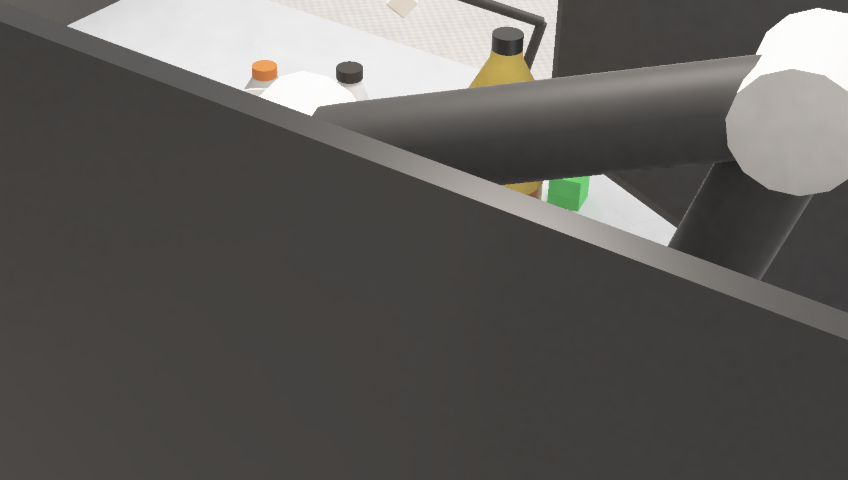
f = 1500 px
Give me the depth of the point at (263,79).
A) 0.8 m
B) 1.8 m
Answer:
B) 1.8 m
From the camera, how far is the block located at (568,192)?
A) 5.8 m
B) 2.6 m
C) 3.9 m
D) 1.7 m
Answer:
D) 1.7 m
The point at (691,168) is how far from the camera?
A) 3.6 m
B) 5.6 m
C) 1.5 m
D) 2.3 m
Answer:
C) 1.5 m
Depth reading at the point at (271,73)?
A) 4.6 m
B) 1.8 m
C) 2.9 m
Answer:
B) 1.8 m
